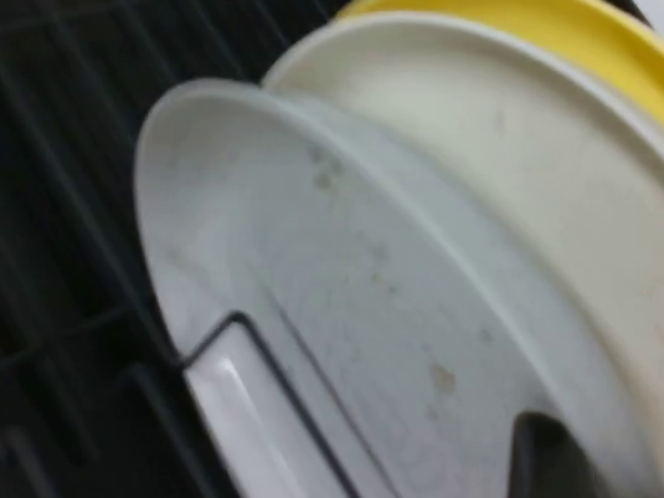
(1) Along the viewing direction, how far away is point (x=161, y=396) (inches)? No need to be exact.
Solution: Its depth is about 11 inches.
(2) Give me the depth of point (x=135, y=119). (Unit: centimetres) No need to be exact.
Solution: Around 32 centimetres.
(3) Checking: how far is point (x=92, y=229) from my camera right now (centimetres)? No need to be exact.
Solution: Approximately 29 centimetres.
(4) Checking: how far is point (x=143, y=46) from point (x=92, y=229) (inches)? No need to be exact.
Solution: My estimate is 4 inches.
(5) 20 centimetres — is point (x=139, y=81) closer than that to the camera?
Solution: no
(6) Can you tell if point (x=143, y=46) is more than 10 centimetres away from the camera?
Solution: yes
